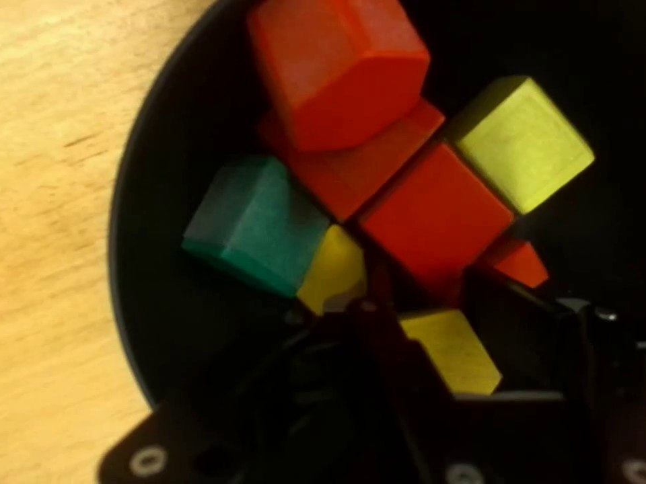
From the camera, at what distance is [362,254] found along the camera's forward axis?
0.541 feet

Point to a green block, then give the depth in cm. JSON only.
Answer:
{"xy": [258, 225], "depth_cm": 14.6}

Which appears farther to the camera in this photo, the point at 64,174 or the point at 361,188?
the point at 64,174

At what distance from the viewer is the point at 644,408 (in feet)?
0.265

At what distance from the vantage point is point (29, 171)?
177 mm

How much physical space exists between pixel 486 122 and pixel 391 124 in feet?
0.093

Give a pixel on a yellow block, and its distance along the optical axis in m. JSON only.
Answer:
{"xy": [453, 353], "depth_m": 0.157}

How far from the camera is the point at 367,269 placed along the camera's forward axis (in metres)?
0.158

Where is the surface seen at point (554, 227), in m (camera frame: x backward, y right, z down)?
(-0.180, 0.086, -0.005)

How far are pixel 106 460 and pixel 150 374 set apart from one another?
0.050 m

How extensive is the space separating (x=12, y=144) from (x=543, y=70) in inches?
7.12

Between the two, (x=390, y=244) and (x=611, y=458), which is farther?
(x=390, y=244)

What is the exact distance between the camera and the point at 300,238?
0.155 meters

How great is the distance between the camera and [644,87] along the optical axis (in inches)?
5.52

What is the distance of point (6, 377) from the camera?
19.4 centimetres

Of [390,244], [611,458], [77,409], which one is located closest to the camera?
[611,458]

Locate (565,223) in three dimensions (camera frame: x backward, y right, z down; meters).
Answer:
(-0.178, 0.089, -0.007)

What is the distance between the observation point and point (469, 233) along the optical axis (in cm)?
15.6

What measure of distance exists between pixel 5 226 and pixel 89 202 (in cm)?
3.1
